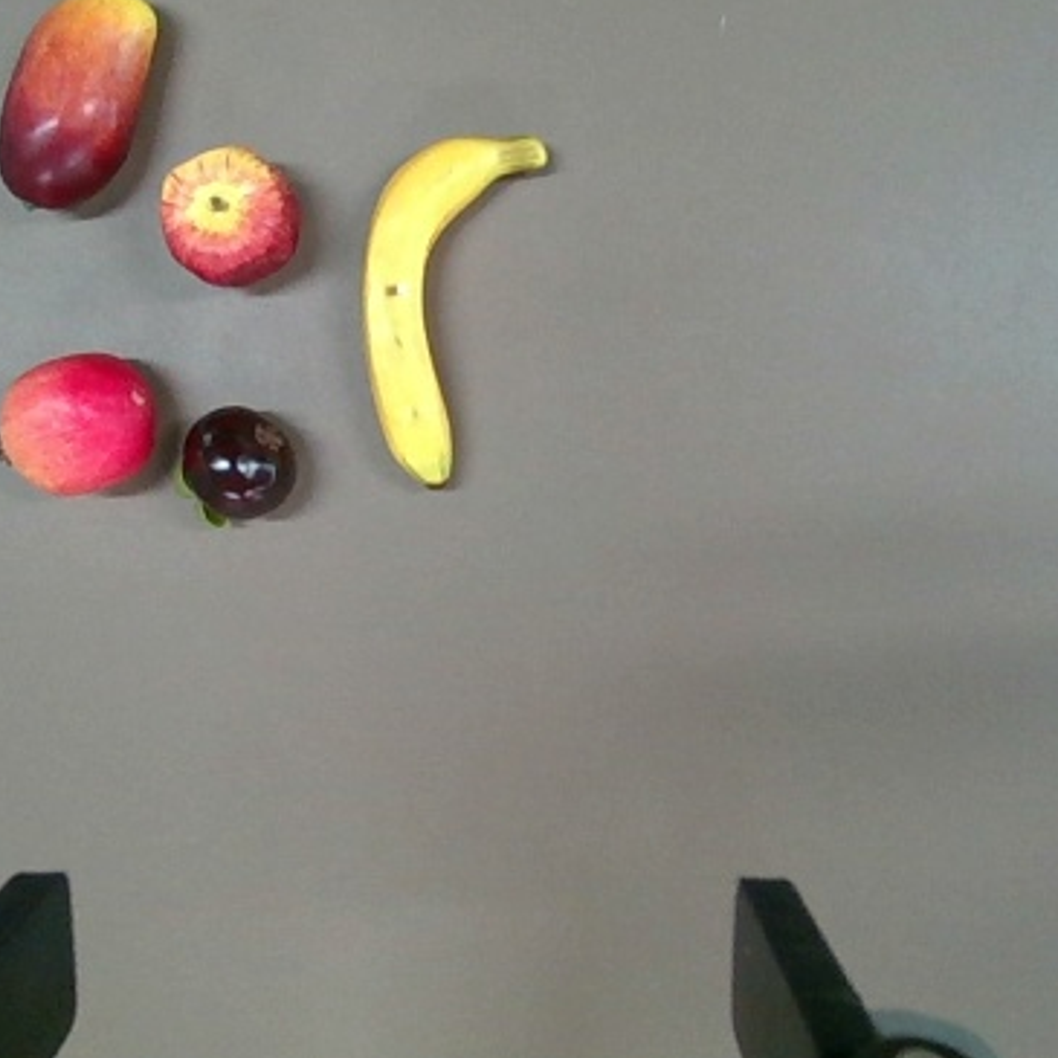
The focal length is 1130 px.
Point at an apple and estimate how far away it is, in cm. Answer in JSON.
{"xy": [227, 218], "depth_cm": 55.9}
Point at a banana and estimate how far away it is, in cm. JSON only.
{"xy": [413, 305], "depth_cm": 58.9}
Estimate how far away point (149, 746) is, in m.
0.649
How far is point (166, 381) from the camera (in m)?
0.631
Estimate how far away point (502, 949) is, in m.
0.651
